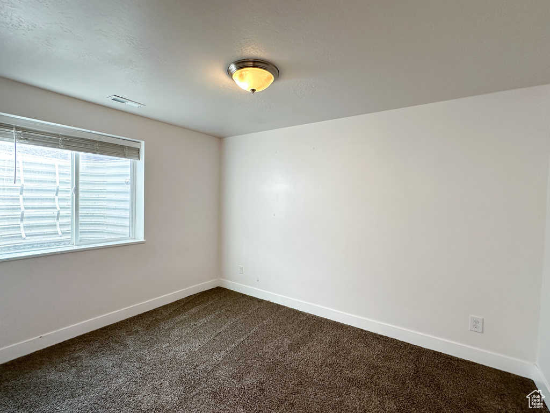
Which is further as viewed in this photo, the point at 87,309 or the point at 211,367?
the point at 87,309

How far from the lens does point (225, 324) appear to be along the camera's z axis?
279 cm

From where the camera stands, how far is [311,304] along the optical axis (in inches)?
123

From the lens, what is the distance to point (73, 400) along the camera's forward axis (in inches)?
67.4

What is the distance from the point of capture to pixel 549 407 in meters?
1.70

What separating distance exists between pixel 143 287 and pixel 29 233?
123 cm

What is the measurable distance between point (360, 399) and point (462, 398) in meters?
0.73

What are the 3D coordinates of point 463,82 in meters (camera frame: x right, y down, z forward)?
(1.45, -0.95, 1.94)

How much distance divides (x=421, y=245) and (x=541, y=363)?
1.12 metres

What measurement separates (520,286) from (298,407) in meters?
1.97

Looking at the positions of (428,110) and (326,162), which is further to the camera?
(326,162)

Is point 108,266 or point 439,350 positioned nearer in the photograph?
point 439,350

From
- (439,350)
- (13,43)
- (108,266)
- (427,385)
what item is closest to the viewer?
(13,43)

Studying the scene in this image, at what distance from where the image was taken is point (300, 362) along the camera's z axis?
2141 millimetres

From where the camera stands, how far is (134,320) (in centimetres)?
284

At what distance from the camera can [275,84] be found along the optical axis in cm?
205

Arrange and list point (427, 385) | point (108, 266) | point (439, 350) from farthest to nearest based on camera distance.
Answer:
1. point (108, 266)
2. point (439, 350)
3. point (427, 385)

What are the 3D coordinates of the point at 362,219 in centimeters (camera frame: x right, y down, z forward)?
(96, 14, 275)

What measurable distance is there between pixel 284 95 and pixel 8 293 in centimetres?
290

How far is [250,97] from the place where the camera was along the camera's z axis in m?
2.32

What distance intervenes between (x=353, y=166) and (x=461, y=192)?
3.33 ft

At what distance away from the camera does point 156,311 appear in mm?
3104

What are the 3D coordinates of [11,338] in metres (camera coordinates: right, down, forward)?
(-2.22, 1.11, 2.13)
